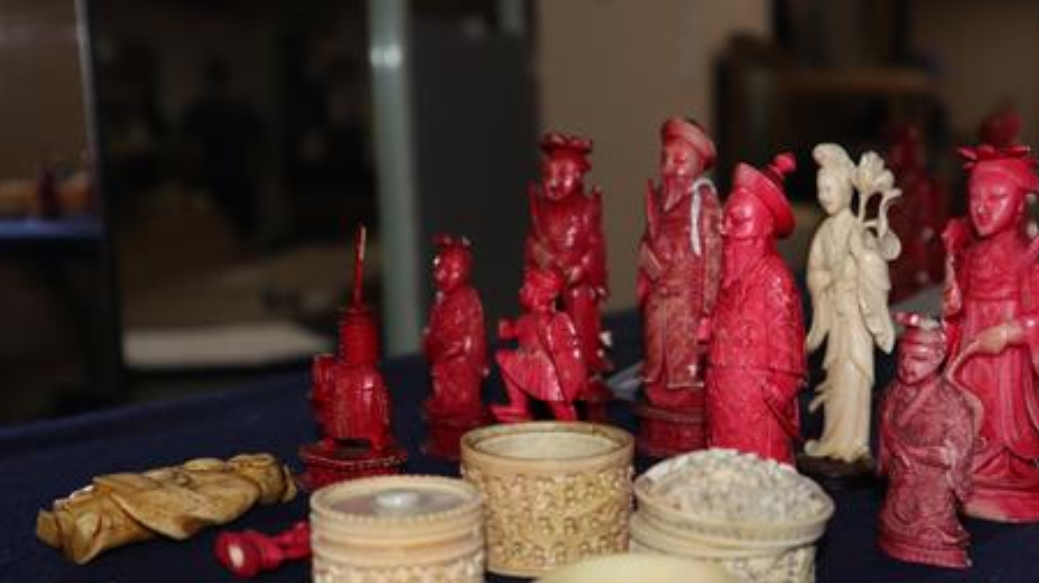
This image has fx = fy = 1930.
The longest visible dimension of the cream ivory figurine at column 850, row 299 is 98 mm.
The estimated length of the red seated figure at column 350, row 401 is 76 mm.
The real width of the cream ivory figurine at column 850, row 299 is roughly 23 mm.
